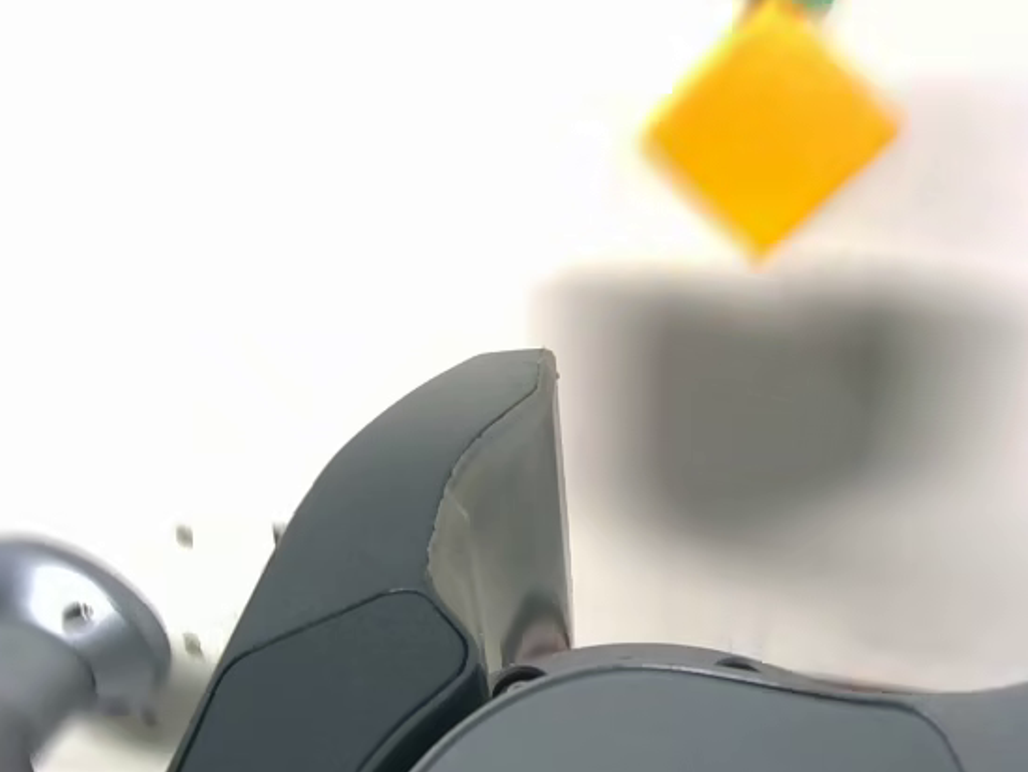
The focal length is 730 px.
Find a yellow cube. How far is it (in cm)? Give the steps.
Pixel: (774, 122)
Endpoints: (707, 62), (835, 191)
Apparent span = sqrt((835 - 707)**2 + (191 - 62)**2) = 182 px
Physical span ~ 4.1 cm
Distance = focal length * physical span / apparent span = 730 * 4.1 / 182 = 16.4 cm
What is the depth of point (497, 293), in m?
0.228
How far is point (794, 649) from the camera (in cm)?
28.2
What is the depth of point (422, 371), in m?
0.246
